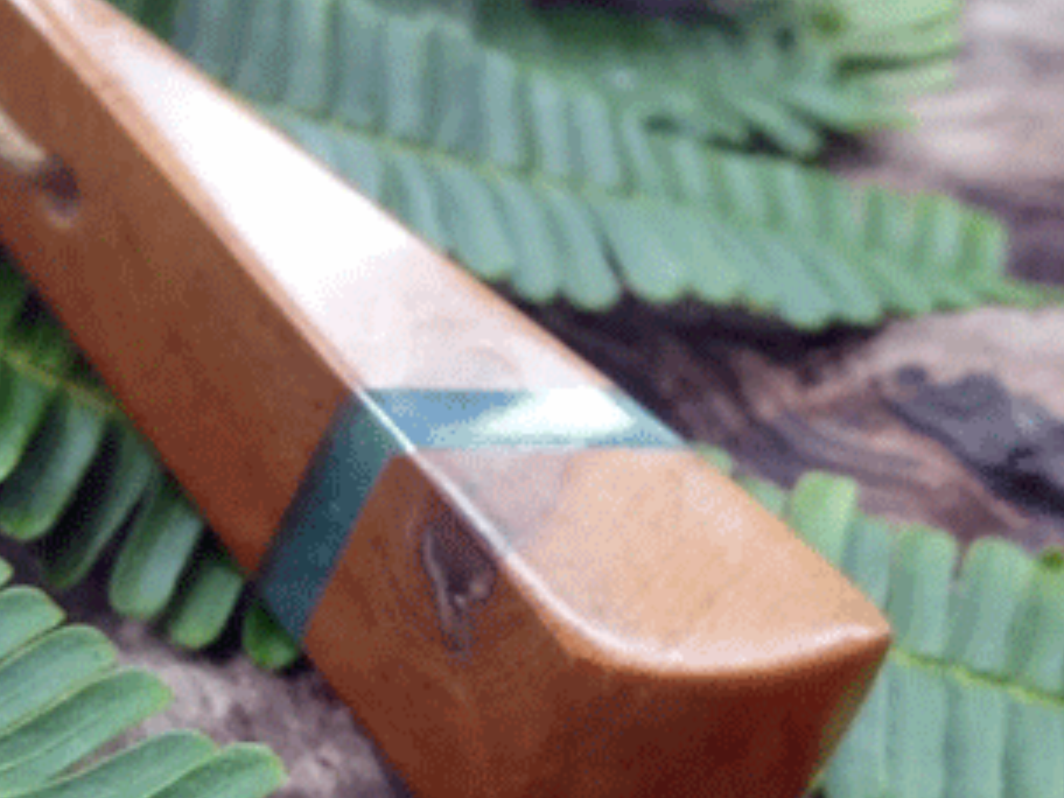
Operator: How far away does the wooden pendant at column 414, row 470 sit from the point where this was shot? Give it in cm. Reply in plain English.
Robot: 10cm from the camera.
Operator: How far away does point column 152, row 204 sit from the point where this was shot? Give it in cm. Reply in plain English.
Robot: 11cm from the camera.
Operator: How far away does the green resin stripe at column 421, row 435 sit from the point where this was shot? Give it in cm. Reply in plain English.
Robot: 10cm from the camera.
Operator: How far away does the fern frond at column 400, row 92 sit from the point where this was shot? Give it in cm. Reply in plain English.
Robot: 13cm from the camera.
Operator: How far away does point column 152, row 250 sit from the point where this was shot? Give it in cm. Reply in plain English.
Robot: 11cm from the camera.
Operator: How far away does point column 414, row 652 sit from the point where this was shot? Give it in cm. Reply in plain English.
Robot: 11cm from the camera.
